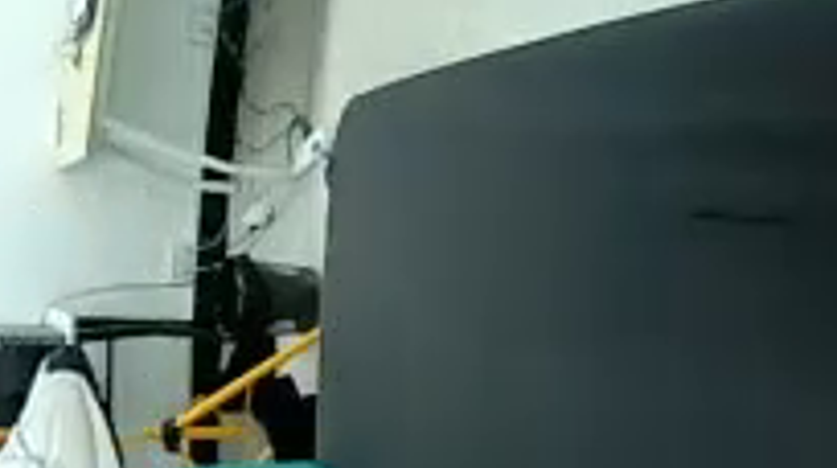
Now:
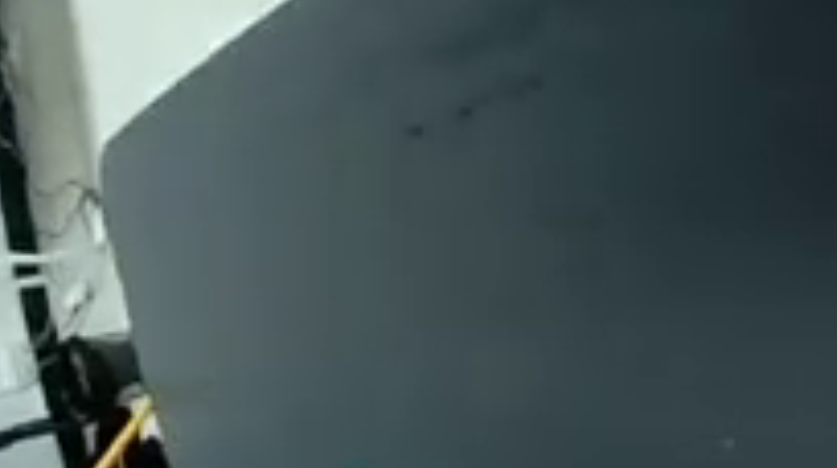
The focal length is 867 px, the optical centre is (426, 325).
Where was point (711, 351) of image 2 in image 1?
out of view
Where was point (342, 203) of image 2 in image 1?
[600, 259]
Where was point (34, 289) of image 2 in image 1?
[217, 195]
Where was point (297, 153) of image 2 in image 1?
[566, 188]
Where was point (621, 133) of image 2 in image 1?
out of view
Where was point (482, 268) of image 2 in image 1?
[733, 386]
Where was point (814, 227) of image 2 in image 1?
out of view
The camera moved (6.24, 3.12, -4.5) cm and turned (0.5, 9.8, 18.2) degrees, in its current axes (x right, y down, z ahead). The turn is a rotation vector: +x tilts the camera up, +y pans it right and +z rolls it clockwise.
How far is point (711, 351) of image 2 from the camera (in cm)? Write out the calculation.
Same point in image 1: out of view, so can't triangulate
Depth by eye: about 44.2 cm
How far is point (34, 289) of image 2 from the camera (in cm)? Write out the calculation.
Same point in image 1: (217, 195)
Lens distortion: too large to triangulate
Depth by eye: about 328.9 cm
